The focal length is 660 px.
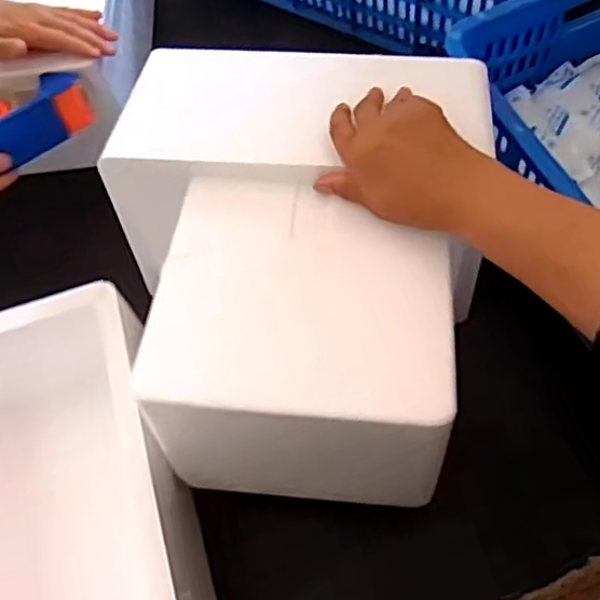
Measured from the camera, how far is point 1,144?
2.190ft

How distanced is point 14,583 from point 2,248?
411 mm

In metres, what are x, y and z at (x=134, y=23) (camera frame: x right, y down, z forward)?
(-0.225, -0.375, 0.849)

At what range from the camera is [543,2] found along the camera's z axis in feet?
2.22

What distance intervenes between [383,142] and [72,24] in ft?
1.35

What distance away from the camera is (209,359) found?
0.47m

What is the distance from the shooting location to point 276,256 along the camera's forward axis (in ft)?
1.68

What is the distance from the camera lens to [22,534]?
2.050ft

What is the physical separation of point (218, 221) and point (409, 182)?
15.8 centimetres

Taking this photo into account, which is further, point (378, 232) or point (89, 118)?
point (89, 118)

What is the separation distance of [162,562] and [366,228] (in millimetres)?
284

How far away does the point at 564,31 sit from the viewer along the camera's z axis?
0.73 metres

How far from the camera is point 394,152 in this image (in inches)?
18.88

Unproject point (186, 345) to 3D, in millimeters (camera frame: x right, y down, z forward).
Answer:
(-80, 30, 475)

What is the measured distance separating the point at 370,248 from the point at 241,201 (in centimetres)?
11.9

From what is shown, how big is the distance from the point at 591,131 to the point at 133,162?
1.703 feet

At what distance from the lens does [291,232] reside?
1.704ft

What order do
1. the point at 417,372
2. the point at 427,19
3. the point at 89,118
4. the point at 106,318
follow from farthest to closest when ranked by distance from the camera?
the point at 427,19, the point at 89,118, the point at 106,318, the point at 417,372

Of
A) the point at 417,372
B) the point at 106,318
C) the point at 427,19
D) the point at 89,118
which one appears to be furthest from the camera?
the point at 427,19

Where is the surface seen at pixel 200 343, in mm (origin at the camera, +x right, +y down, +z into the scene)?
(-71, 29, 478)

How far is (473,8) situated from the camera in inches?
29.60

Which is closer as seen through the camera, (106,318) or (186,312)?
(186,312)

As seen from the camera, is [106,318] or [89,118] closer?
[106,318]
